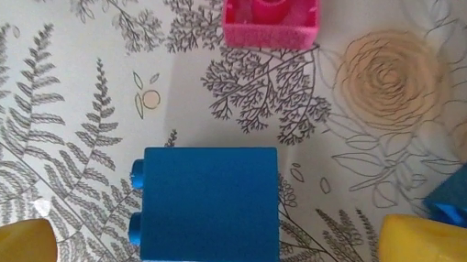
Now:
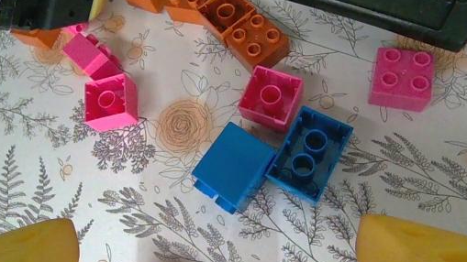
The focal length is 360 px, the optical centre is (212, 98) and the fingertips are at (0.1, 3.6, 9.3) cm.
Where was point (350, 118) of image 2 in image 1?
out of view
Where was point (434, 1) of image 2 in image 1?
out of view
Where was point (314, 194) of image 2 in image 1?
out of view
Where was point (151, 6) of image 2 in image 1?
out of view
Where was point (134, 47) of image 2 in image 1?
out of view
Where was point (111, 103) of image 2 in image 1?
[281, 1]
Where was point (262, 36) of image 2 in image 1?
out of view
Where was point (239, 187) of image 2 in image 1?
out of view
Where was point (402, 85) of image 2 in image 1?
out of view
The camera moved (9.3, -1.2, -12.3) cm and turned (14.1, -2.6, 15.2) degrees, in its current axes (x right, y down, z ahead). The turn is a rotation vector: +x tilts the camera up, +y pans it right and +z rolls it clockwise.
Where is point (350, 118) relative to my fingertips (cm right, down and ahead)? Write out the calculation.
In image 1: out of view, so can't triangulate
Depth ≈ 22.7 cm
Right of the camera = (x − centre x) × depth / focal length = (350 − 212) × 22.7 / 360 = 8.7 cm
Down from the camera = (y − centre y) × depth / focal length = (118 − 98) × 22.7 / 360 = 1.3 cm
Offset = (right, down, depth) − fingertips = (8.7, 1.3, 22.7) − (0.1, 3.6, 9.3) = (8.6, -2.3, 13.4) cm
Between the fingers? no
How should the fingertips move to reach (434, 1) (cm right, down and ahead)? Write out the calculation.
In image 1: out of view, so can't triangulate
Depth ≈ 19.9 cm
Right of the camera ≈ 12.4 cm
Down from the camera ≈ -5.5 cm
Offset = (right, down, depth) − fingertips = (12.4, -5.5, 19.9) − (0.1, 3.6, 9.3) = (12.3, -9.1, 10.6) cm
Between the fingers? no
